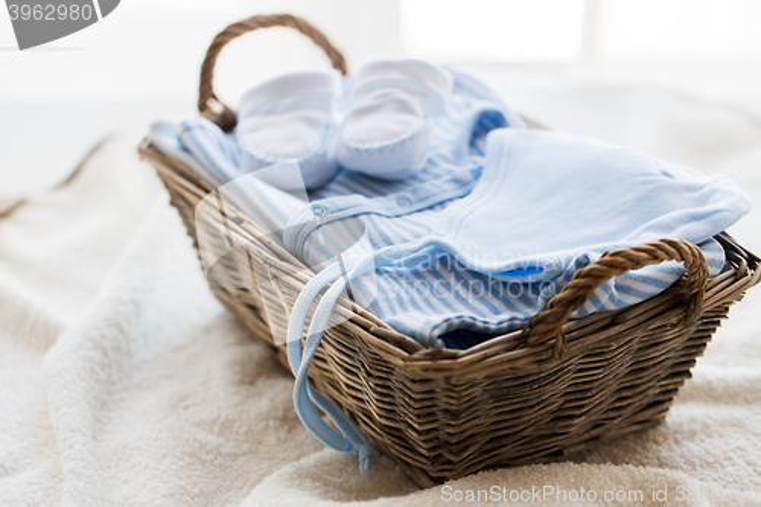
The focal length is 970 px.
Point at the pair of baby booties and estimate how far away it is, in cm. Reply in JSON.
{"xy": [350, 137], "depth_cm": 60.4}
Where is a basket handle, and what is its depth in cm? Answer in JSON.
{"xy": [615, 268], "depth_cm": 42.0}
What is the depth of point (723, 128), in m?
0.784
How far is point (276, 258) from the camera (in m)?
0.498
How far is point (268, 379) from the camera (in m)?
0.606
